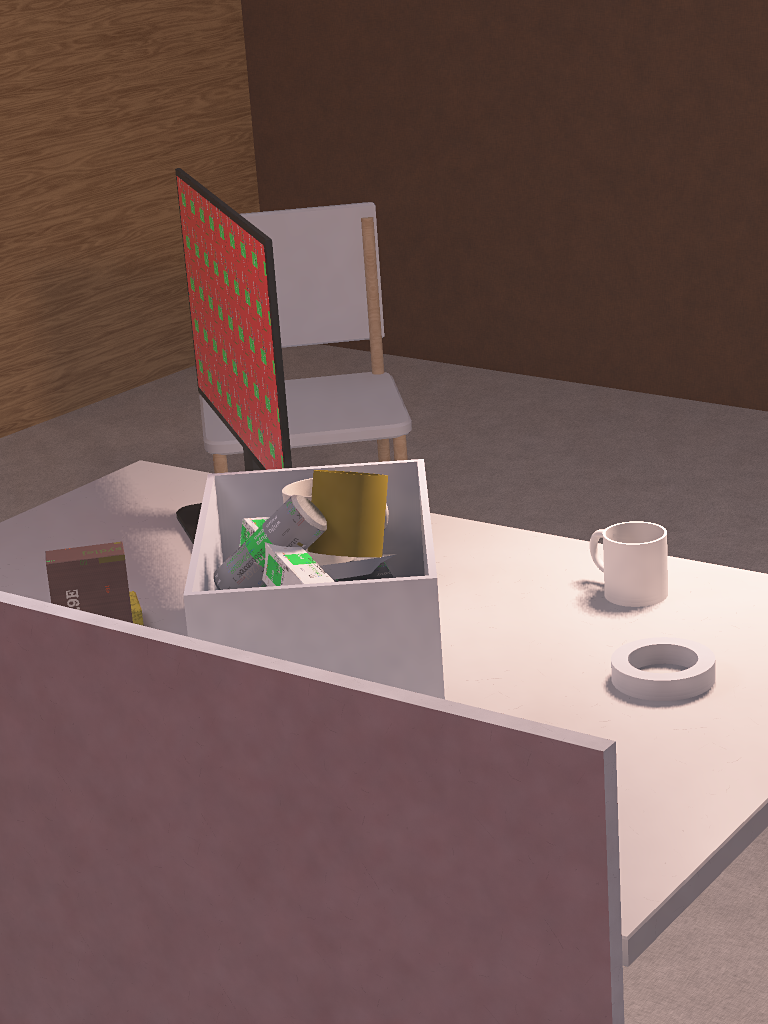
> Find the depth of pixel column 363, row 500. Report lengths in centimeters. Leave out the unit.
218
> Compared with the can near column 277, row 531, is pixel column 759, row 326 closer to the camera?
No.
> Give the depth of the mug near column 633, row 563 relative to the camera. Report lengths in centimeters. Leave out the unit.
233
> Which is closest to the camera between pixel column 618, row 194 and pixel column 399, row 484?
pixel column 399, row 484
